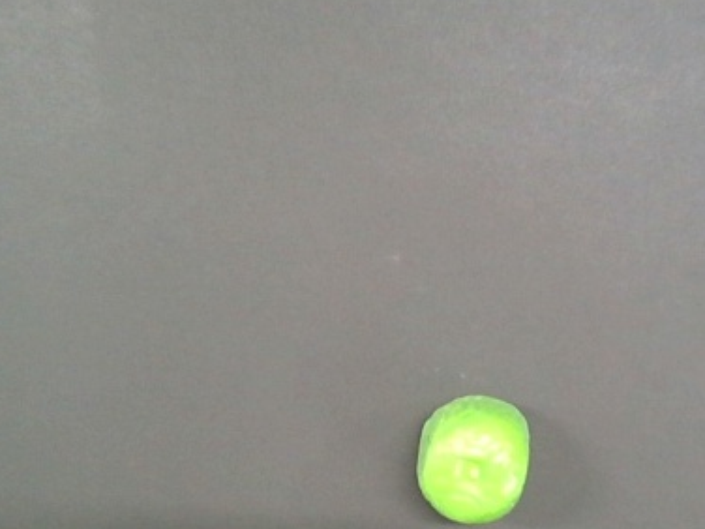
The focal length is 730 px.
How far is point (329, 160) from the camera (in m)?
0.457
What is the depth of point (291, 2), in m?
0.448
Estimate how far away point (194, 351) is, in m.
0.474
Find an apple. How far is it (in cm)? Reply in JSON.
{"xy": [475, 460], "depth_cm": 39.9}
